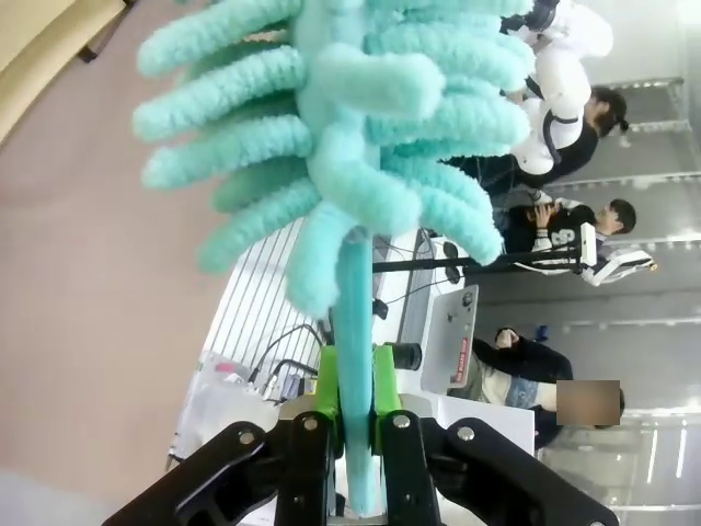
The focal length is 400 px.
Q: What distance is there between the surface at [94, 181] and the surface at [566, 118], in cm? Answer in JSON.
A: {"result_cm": 85}
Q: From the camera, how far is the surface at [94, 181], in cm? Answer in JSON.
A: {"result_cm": 49}
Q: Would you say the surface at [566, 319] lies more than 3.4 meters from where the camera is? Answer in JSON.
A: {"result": false}
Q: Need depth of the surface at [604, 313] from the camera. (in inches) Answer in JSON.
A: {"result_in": 92}
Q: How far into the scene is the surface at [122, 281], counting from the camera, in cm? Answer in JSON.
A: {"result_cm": 52}
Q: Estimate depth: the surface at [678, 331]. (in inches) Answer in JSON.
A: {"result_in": 77}
